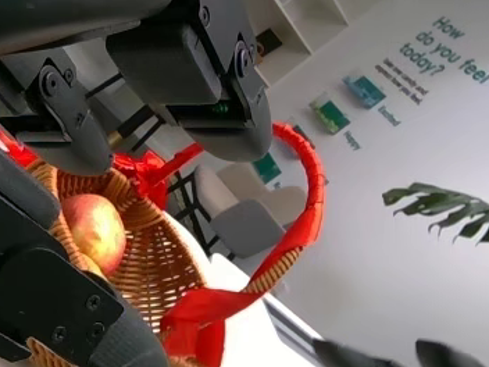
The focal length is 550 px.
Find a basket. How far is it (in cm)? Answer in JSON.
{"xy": [157, 277], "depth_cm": 44.7}
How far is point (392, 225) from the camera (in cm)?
294.1
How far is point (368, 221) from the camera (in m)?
3.037
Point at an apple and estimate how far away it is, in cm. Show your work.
Location: (93, 218)
Edges: (83, 194), (114, 271)
Apparent span = √((114 − 83)² + (271 − 194)²) = 83 px
Actual span ≈ 5.7 cm
Distance from the camera = focal length × actual span ÷ apparent span = 550 × 5.7 ÷ 83 = 37.8 cm
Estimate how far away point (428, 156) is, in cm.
301.9
